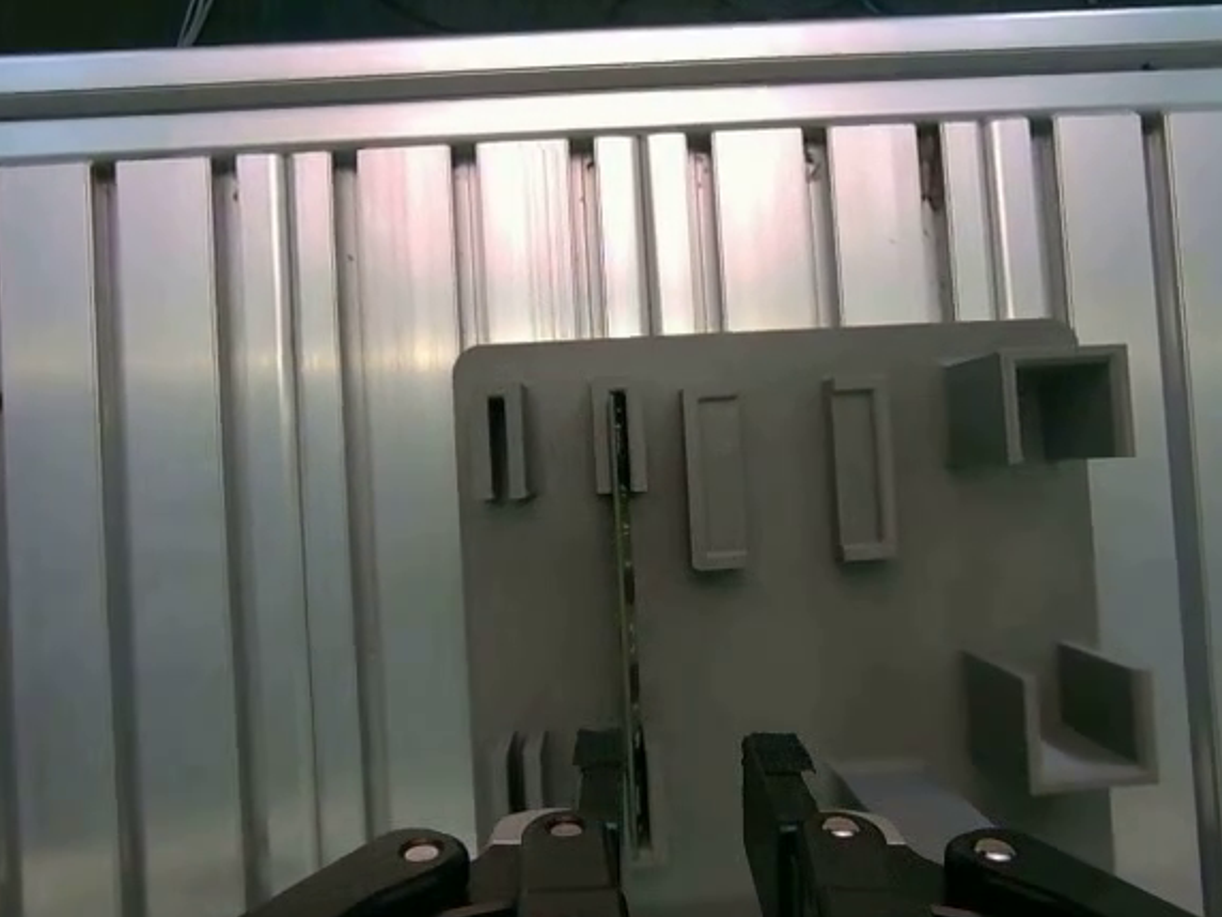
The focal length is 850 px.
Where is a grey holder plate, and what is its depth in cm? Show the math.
Location: (836, 567)
Opposite edges: (470, 646), (1095, 614)
Apparent size = sqrt((1095 - 470)^2 + (646 - 614)^2) = 626 px
Real size: about 20.5 cm
Distance from the camera = focal length * real size / apparent size = 850 * 20.5 / 626 = 27.8 cm
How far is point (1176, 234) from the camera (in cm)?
29.0
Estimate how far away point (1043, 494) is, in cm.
27.8
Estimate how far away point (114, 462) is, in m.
0.28
